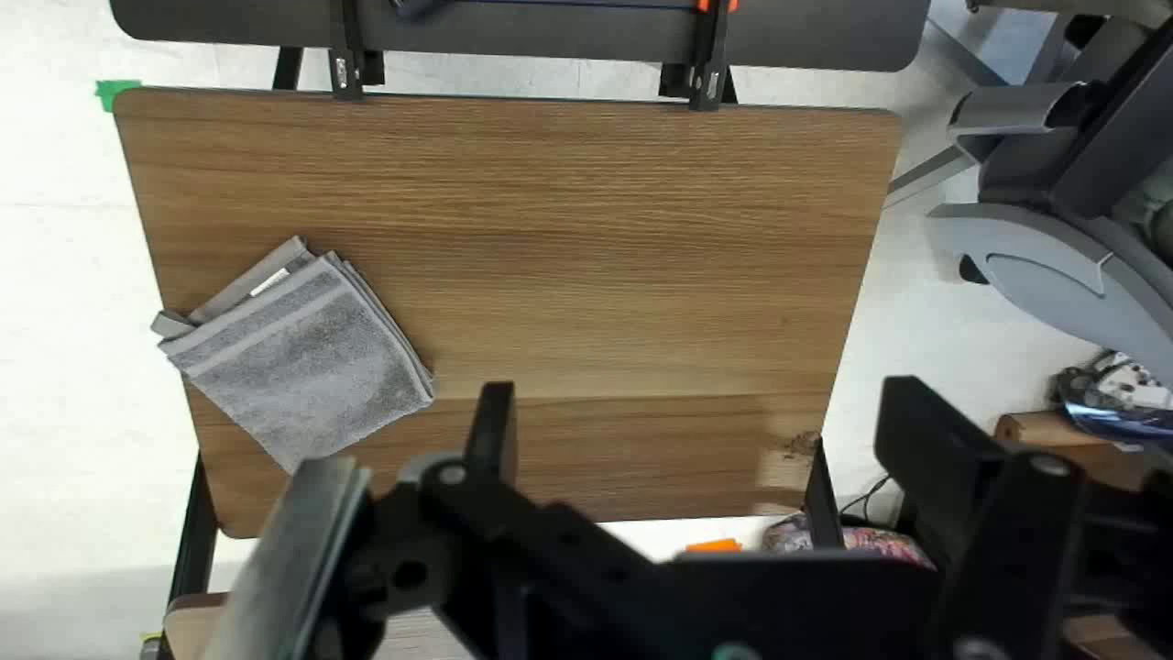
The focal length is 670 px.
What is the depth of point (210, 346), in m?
0.562
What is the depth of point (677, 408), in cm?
68.7
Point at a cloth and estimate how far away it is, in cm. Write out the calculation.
Position in the image: (307, 363)
Endpoints: (215, 404), (384, 308)
Size in pixels = sqrt((384 - 215)^2 + (404 - 308)^2) = 194 px
Physical size: about 17.5 cm
Depth = focal length * physical size / size in pixels = 670 * 17.5 / 194 = 60.4 cm
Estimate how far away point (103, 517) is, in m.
1.472
